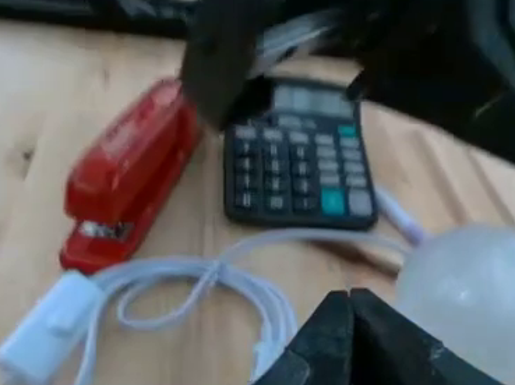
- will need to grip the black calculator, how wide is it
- 116 mm
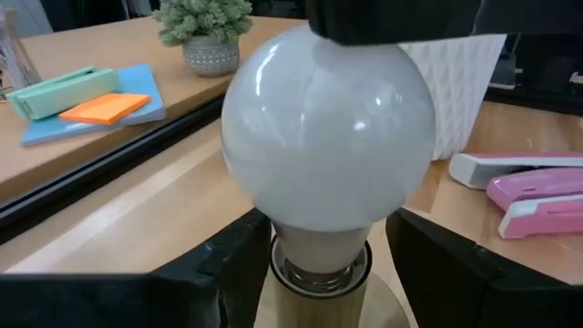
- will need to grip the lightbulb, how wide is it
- 53 mm
